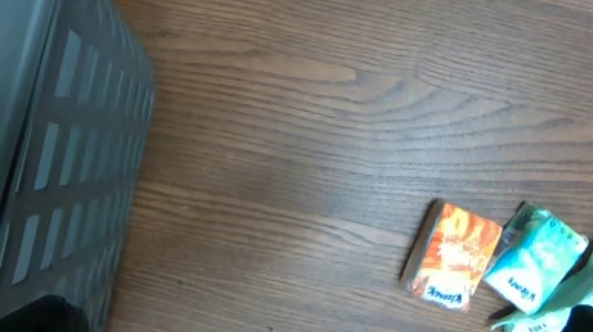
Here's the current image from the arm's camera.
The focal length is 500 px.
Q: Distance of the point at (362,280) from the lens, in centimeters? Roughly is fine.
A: 41cm
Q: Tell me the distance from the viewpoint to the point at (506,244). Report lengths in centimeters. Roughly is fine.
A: 39cm
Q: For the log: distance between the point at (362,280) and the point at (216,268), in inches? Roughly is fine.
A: 5in
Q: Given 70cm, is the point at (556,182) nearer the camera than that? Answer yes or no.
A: yes
